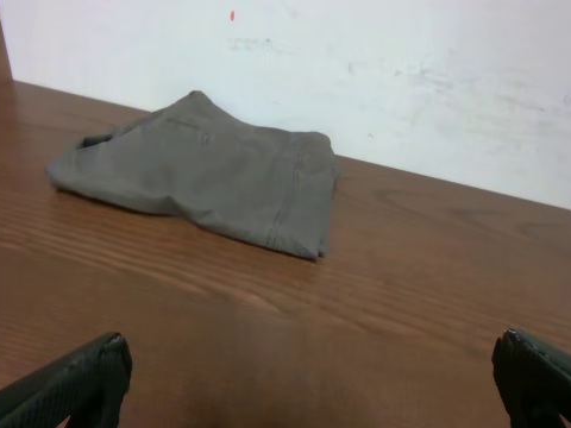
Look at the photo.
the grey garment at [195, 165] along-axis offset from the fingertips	32 cm.
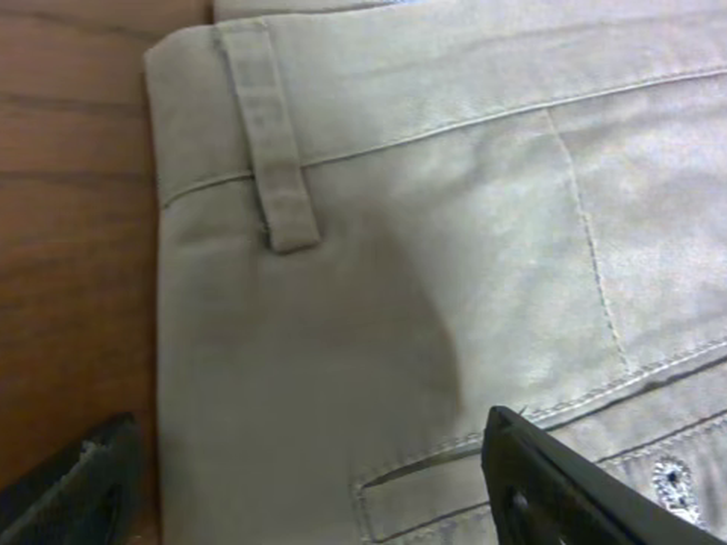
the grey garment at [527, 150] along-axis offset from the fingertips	5 cm.
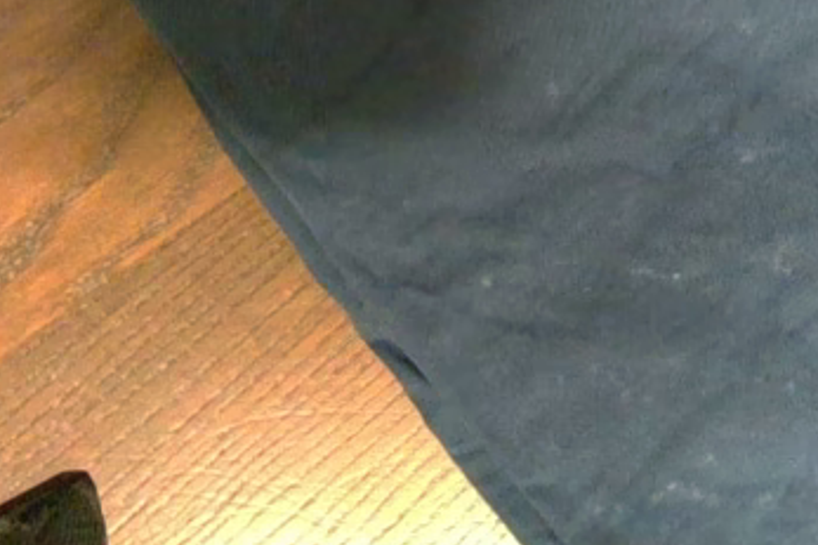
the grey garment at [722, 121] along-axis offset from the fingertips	13 cm.
